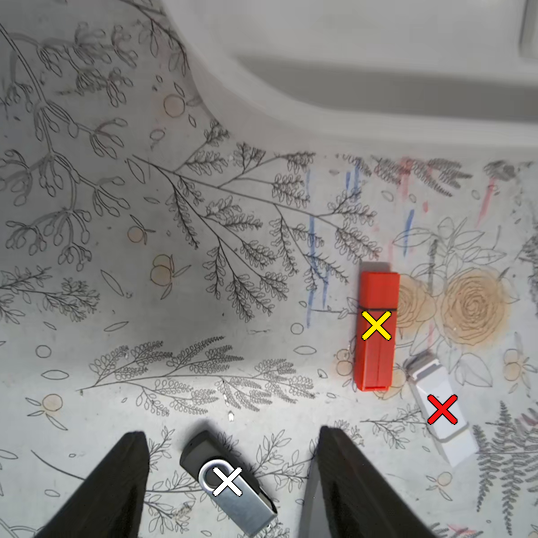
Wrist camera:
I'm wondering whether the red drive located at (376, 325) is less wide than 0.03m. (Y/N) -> Y
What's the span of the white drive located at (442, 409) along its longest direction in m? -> 0.064m
